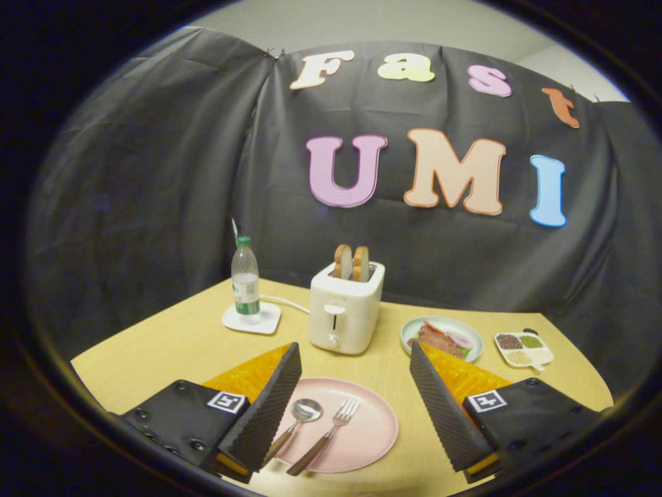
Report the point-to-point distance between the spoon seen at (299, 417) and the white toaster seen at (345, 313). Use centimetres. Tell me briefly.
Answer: approx 23.1 centimeters
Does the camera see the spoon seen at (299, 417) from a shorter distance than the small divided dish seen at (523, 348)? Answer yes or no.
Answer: yes
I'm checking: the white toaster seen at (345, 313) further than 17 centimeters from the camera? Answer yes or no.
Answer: yes
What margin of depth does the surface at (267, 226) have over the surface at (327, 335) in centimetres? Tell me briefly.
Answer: That's about 50.0 centimeters.
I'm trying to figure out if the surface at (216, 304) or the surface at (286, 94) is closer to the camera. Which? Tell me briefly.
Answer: The surface at (216, 304) is the nearer one.
